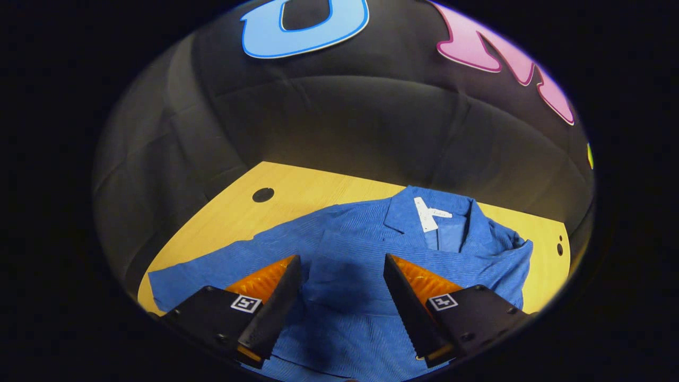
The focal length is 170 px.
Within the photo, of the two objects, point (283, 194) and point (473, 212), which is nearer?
point (473, 212)

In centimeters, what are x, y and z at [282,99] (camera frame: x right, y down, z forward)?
(-13.2, -24.7, 31.3)

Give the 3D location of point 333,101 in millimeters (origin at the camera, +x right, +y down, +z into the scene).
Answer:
(-13, -208, 284)

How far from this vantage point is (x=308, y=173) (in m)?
0.44

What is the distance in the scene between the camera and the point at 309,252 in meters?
0.24

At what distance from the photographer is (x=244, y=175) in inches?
18.18

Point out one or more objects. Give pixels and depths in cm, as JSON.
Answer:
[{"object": "open collar", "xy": [440, 212], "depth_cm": 29.2}]

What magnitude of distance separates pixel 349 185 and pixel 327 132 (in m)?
0.14

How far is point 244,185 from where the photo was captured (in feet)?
1.37

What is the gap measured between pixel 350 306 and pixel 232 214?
32.0 cm

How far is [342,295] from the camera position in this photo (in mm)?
185

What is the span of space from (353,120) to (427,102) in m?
0.15

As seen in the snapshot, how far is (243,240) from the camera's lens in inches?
10.61

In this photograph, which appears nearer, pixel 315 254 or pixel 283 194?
pixel 315 254

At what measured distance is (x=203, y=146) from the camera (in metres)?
0.45

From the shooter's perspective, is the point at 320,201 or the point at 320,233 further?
the point at 320,201

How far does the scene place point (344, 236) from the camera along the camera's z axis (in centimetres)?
26.2

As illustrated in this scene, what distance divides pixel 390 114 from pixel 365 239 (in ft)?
0.82
